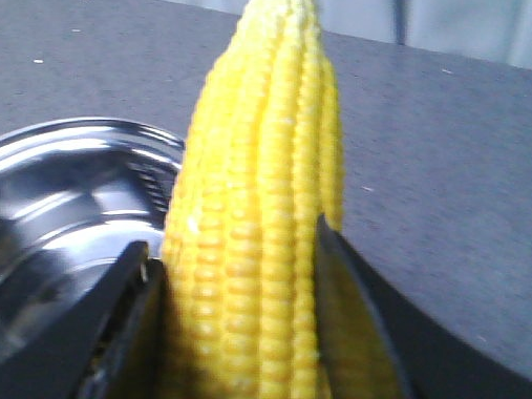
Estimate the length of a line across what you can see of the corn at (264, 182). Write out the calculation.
Physical size: about 3.9 cm
Opposite edges: (177, 180), (341, 185)
Size in the image = sqrt((341 - 177)^2 + (185 - 180)^2) = 164 px
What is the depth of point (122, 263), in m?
0.100
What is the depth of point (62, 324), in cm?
8.0
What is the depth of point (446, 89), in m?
0.507
